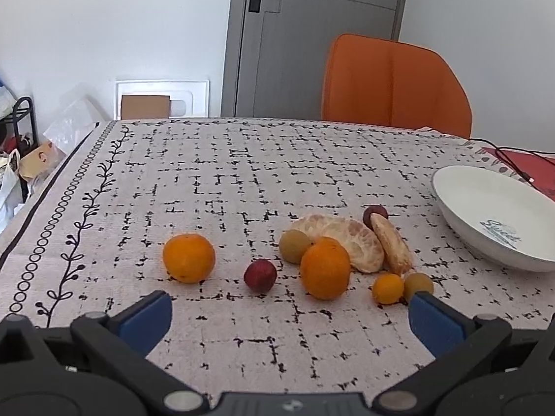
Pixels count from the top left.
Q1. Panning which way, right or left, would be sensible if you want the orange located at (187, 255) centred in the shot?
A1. Left.

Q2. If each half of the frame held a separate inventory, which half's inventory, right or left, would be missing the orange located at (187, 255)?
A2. Right.

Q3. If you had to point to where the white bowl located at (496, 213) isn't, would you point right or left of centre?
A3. Left.

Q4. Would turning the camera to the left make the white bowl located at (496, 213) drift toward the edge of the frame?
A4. Yes.

